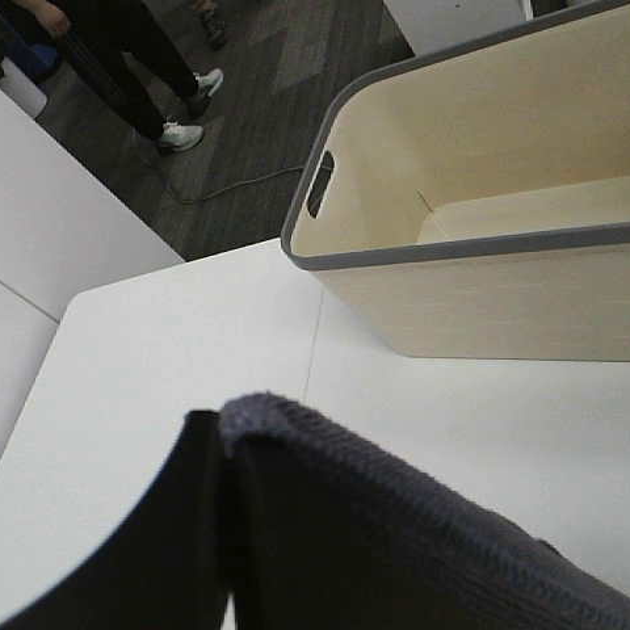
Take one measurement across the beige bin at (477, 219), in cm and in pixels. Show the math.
True size ≈ 30.3 cm
Edge pixels: (463, 46), (463, 356)
Size in pixels = 356 − 46 = 310 px
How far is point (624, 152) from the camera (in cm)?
65.3
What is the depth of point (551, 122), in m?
0.65
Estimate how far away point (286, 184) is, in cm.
227.0
